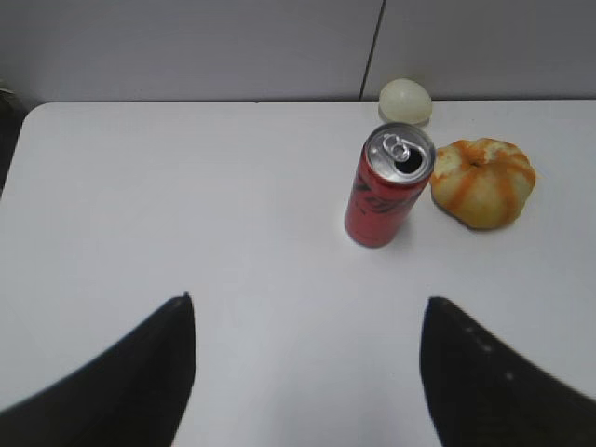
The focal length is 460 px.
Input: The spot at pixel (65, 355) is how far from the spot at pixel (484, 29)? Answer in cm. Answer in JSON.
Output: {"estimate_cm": 49.7}
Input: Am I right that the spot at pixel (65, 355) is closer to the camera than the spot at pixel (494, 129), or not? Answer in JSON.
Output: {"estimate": true}
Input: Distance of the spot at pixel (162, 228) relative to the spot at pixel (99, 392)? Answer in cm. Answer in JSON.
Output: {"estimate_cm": 40.4}
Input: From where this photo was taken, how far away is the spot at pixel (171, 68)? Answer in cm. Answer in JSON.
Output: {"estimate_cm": 48.9}
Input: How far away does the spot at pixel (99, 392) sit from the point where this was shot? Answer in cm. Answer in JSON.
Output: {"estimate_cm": 7.5}
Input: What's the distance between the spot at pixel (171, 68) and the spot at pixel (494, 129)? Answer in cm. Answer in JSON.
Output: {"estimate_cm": 36.3}
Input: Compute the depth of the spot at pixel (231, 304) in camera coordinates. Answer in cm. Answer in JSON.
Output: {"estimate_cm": 43.4}
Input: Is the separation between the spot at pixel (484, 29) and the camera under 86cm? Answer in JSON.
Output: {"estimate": true}
